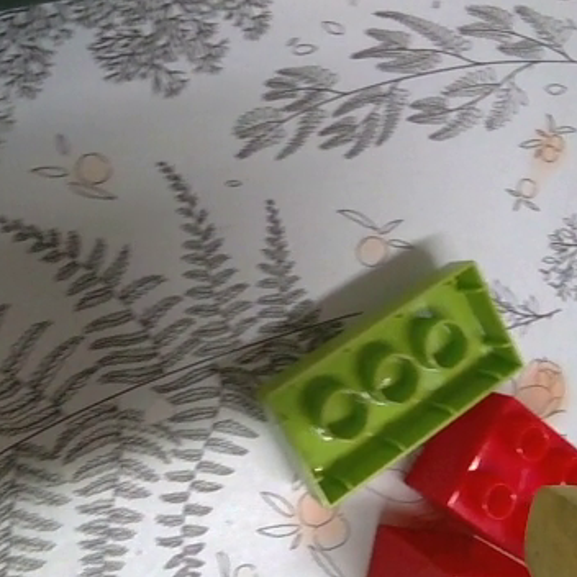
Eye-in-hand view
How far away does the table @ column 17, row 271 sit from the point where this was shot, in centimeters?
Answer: around 14.2 centimeters
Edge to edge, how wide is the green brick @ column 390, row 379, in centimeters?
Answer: around 3.3 centimeters
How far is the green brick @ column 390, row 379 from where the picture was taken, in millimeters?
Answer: around 157 millimeters
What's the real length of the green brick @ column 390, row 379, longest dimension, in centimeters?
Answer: around 6.3 centimeters
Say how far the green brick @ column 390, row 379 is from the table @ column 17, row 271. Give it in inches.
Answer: around 3.6 inches
